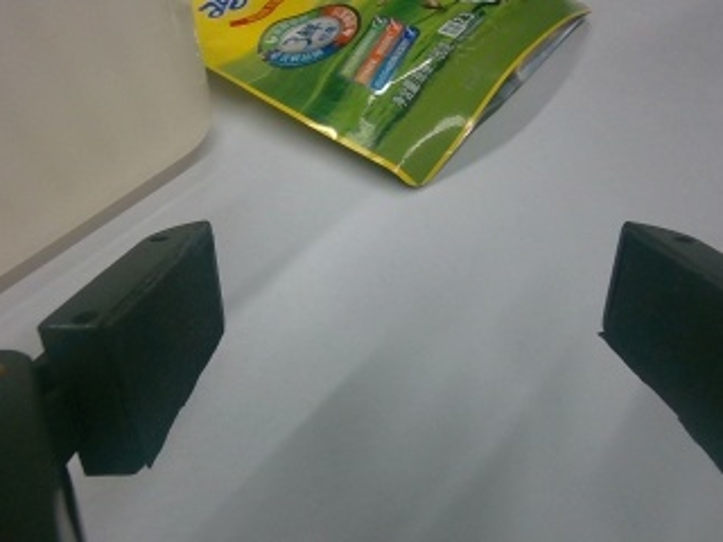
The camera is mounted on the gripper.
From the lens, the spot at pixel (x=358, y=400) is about 126 mm away.
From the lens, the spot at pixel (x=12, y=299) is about 146 mm away.
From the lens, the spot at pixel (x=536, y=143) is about 181 mm away.
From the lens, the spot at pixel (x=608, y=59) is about 212 mm away.
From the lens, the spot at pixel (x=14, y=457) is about 53 mm away.
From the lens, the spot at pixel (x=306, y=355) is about 134 mm away.
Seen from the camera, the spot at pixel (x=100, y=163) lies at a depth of 145 mm.
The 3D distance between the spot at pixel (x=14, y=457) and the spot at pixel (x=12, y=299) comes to 114 mm.
